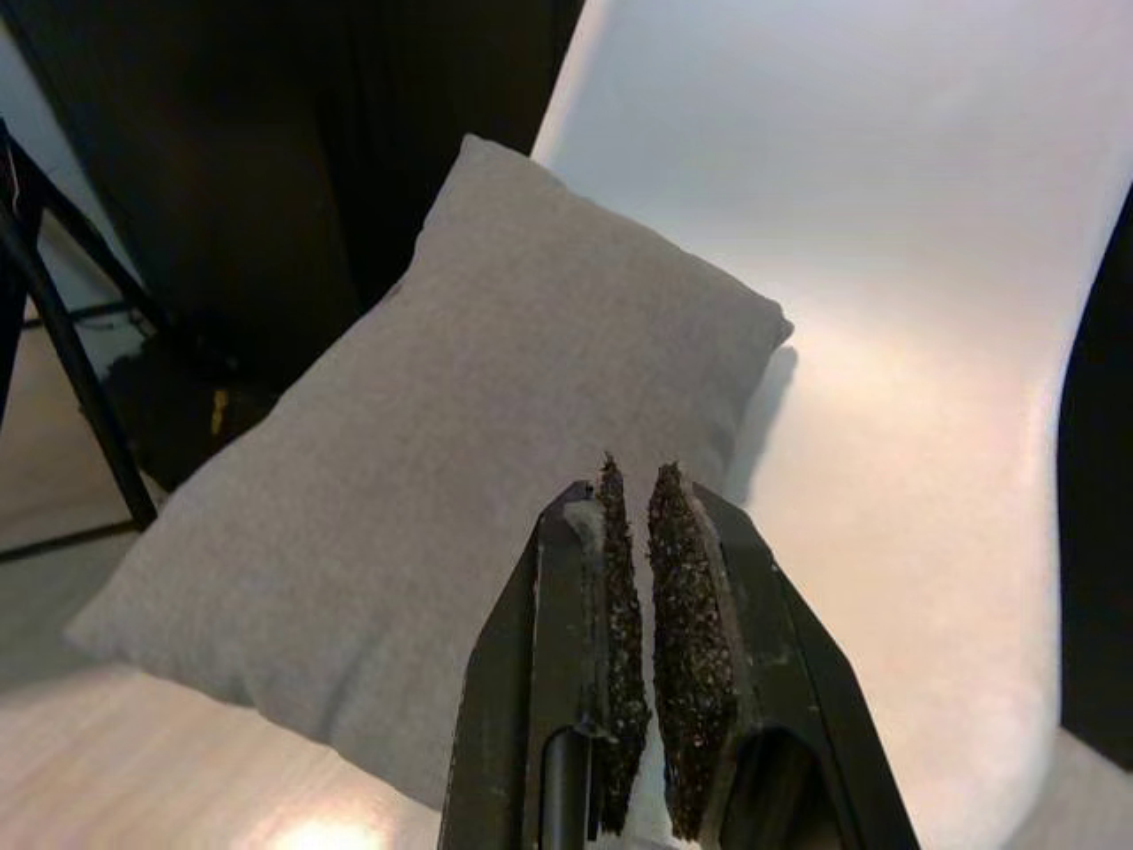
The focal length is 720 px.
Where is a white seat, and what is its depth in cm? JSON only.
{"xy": [907, 169], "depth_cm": 47.3}
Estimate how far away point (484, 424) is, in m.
0.350
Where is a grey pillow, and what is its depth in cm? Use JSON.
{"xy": [316, 583], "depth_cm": 30.8}
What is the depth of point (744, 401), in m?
0.432
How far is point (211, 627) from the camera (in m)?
0.310
